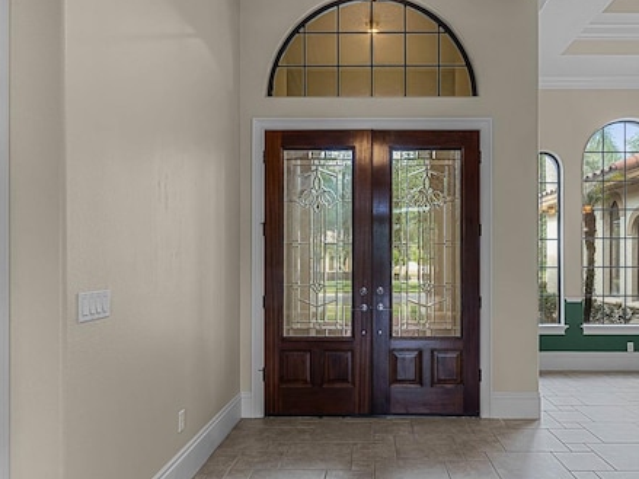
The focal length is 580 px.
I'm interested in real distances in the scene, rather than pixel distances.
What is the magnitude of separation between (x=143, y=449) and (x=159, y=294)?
0.77 meters

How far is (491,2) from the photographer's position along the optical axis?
4.75 meters

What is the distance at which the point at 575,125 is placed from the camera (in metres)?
6.68

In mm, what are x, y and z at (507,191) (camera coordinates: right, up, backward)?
(1552, 397, -4652)

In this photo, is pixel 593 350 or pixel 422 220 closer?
pixel 422 220

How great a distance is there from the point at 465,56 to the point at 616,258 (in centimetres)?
361

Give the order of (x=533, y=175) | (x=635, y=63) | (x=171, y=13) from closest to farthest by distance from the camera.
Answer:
1. (x=171, y=13)
2. (x=533, y=175)
3. (x=635, y=63)

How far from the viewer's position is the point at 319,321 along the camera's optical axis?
485 centimetres

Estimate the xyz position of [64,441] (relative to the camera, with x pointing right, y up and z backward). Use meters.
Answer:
(-0.94, -0.76, -2.22)

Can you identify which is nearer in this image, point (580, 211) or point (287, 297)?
point (287, 297)

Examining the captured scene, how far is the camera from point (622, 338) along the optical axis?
6583 mm

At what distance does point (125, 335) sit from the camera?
8.97 feet

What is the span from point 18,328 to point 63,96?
0.87 m

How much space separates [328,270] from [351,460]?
1635mm

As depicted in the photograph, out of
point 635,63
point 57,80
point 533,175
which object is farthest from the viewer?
point 635,63

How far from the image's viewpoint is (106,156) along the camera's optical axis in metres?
2.59

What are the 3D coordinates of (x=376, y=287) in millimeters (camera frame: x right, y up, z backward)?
(478, -402, -4776)

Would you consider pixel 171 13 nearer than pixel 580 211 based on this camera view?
Yes

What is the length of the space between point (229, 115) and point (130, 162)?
1.91 m

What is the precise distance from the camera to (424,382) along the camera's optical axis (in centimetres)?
473

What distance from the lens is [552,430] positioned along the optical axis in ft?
14.1

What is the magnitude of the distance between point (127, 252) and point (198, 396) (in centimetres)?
138

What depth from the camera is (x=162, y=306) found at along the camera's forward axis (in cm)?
315
